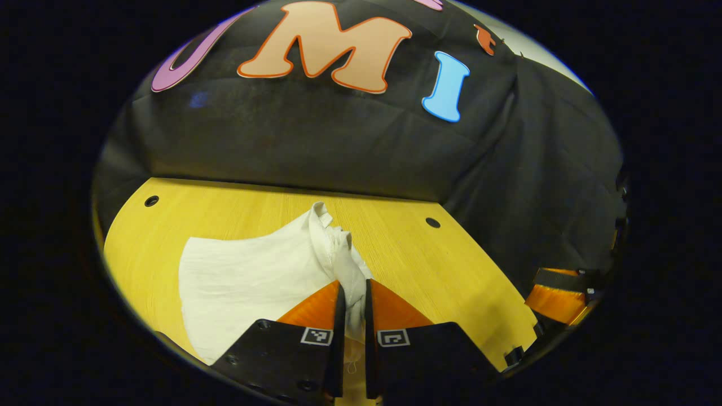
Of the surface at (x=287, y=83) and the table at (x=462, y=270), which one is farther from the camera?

the table at (x=462, y=270)

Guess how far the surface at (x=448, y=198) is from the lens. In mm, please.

about 644 mm

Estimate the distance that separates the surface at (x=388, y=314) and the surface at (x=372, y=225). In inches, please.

about 14.4 in

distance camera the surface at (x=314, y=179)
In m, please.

about 0.454 m

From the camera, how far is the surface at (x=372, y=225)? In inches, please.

about 17.8 in

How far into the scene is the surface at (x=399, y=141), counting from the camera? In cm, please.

about 44.4 cm

